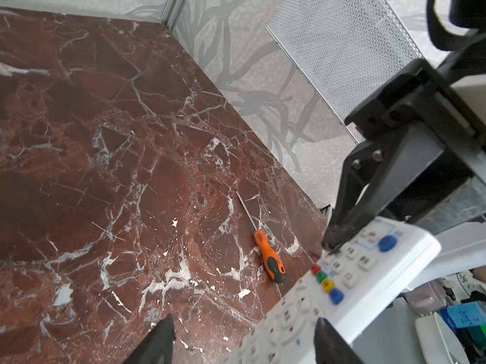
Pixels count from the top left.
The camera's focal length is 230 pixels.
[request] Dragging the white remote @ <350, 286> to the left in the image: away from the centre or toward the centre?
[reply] toward the centre
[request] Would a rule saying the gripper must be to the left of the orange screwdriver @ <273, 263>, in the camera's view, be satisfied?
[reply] yes
